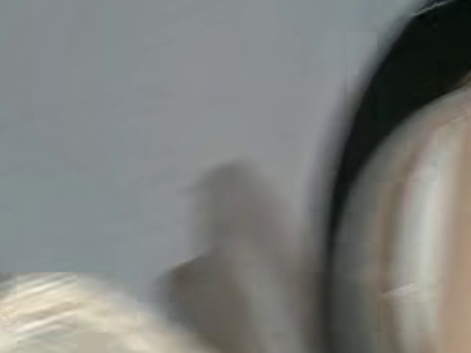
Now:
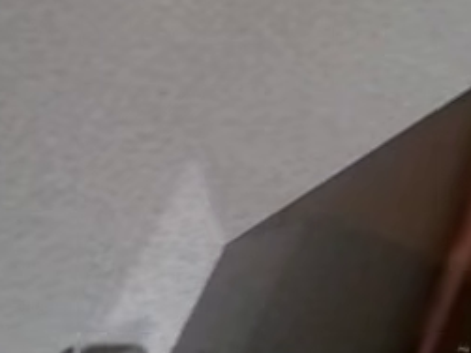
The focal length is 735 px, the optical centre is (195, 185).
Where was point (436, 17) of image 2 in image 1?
[47, 162]
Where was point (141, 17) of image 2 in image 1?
out of view
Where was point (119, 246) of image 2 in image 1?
out of view
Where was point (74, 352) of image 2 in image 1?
out of view
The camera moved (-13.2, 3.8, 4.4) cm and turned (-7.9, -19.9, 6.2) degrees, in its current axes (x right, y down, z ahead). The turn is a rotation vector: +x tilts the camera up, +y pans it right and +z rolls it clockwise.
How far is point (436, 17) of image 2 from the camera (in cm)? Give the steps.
In image 1: (47, 162)
Lens distortion: small
With the camera's turn undone = (47, 162) rotated by (7.9, 19.9, -6.2) degrees = (297, 62)
Disparity in x = 297 − 436 = -139 px
Pixels from centre = 297 − 195 = 102 px
Depth = (focal length × move right − pixels from centre × move ahead) / disparity = (735 × (-13.2) − 102 × 4.4) / (-139) = (-9702 − 448.8) / (-139) = -10150.8 / (-139) = 73.0 cm
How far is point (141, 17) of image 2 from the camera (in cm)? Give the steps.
In image 1: out of view, so can't triangulate
Estimated depth ≈ 68.7 cm
